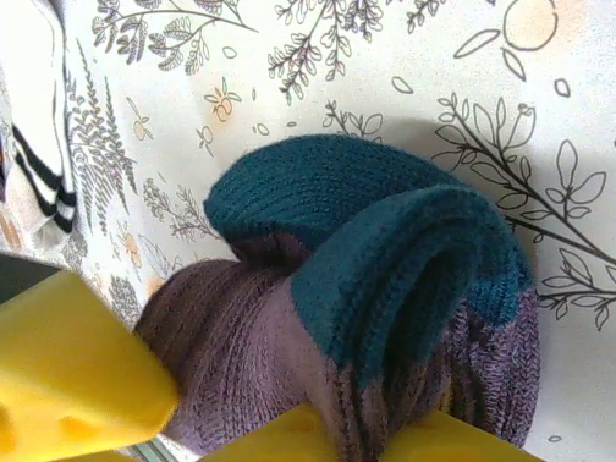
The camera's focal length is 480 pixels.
As seen by the hand camera, should the hand move up or down to line up on the bundled sock at [373, 303]? Up.
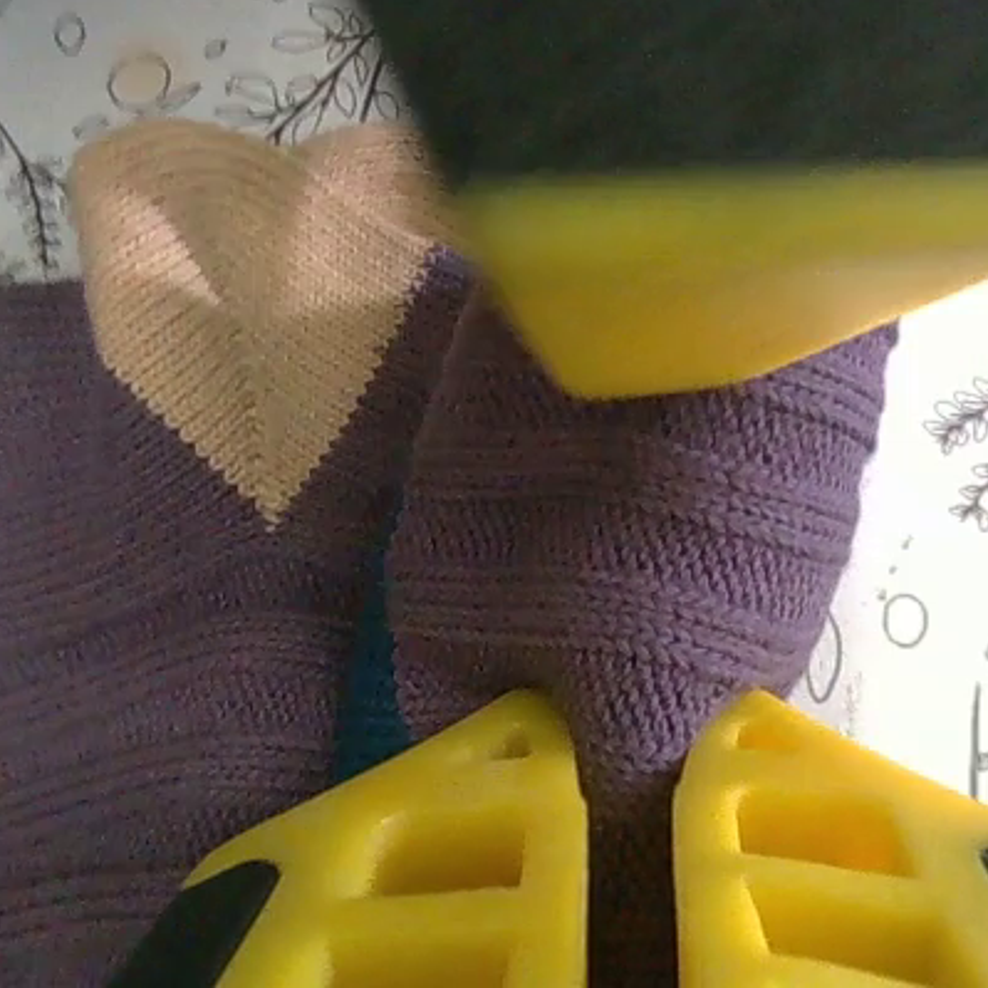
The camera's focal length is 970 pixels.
As seen by the hand camera, should the hand move up or down to line up on the dark purple knitted sock at [632, 560]? Up.
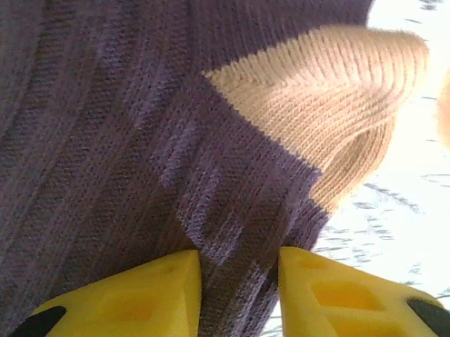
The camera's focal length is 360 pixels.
As seen by the hand camera, should the hand move up or down to line up on the sock at [176, 85]? Up.
